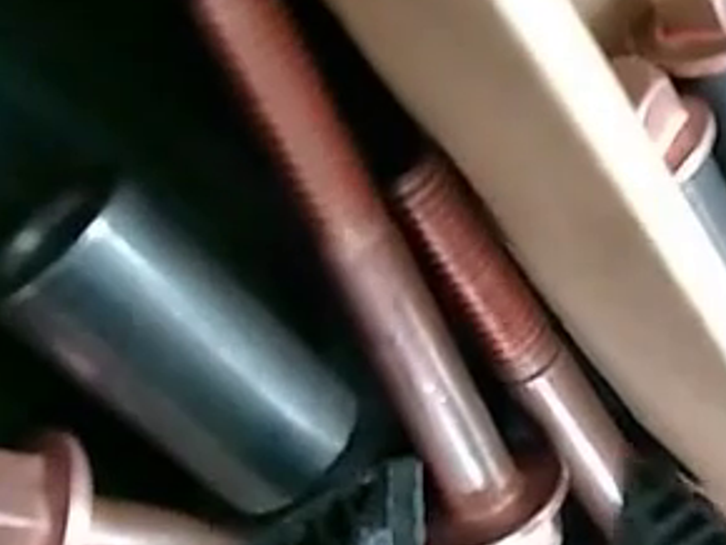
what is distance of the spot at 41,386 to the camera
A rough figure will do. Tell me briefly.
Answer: 13 centimetres from the camera.
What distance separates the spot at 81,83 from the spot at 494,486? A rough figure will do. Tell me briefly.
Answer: Approximately 7 centimetres.
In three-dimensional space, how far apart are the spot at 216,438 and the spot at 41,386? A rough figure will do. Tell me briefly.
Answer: Around 2 centimetres, point to point.
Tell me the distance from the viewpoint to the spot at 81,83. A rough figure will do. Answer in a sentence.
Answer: It's 12 centimetres away.
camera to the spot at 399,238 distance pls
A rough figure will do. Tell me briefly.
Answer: Close to 13 centimetres.
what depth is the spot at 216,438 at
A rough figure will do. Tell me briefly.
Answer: About 12 centimetres.
